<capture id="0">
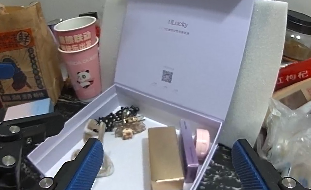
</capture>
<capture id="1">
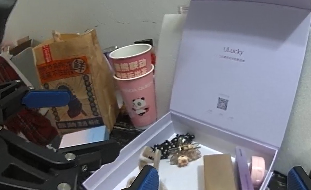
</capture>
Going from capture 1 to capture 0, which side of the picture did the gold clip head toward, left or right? left
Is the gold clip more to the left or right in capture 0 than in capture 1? left
